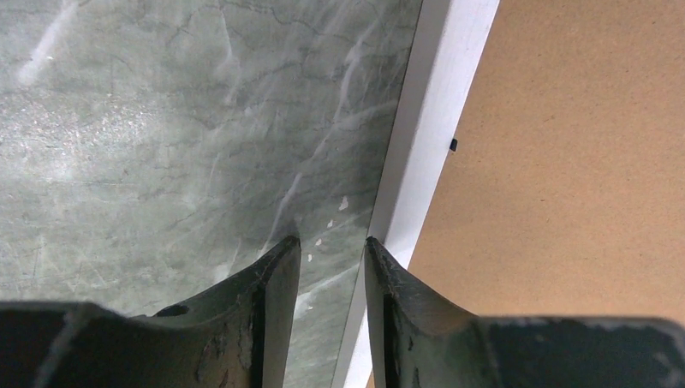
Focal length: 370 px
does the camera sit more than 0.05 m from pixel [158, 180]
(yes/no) Yes
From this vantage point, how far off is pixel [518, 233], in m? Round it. 0.17 m
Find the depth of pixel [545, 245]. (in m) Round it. 0.18 m
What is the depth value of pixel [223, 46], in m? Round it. 0.10 m
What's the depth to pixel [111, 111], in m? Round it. 0.10 m
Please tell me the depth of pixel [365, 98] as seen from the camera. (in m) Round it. 0.12 m
